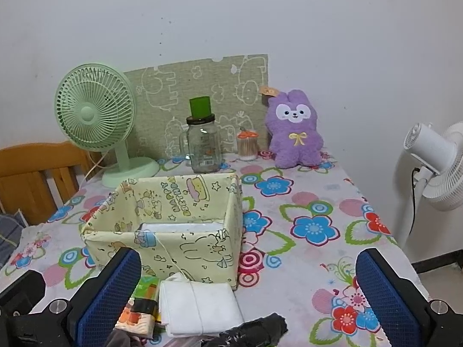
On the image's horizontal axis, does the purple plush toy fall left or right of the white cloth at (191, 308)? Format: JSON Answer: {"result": "right"}
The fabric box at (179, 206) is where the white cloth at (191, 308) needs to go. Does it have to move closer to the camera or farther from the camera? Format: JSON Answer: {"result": "farther"}
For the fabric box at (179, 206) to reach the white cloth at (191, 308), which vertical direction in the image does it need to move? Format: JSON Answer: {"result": "down"}
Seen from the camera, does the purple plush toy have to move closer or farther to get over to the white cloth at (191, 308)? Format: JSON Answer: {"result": "closer"}
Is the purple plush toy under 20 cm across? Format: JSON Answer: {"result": true}
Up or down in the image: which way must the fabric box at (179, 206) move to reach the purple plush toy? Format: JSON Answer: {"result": "up"}
